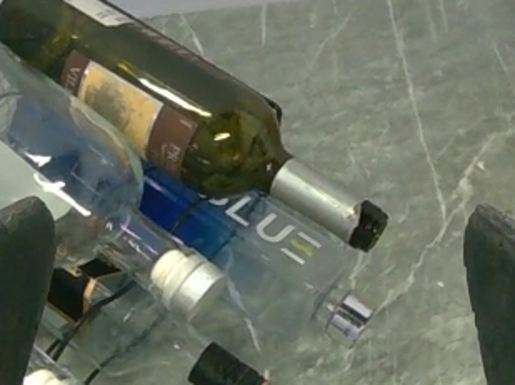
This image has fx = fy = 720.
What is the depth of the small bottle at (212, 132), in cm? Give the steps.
Physical span ≈ 29.2 cm
Opposite edges: (2, 4), (379, 234)
Span in the image = √((379 − 2)² + (234 − 4)²) = 442 px
Depth = focal length × physical span ÷ span in the image = 720 × 29.2 ÷ 442 = 47.6 cm
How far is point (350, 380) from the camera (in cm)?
52.6
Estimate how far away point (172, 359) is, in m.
0.516
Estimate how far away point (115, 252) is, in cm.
40.2
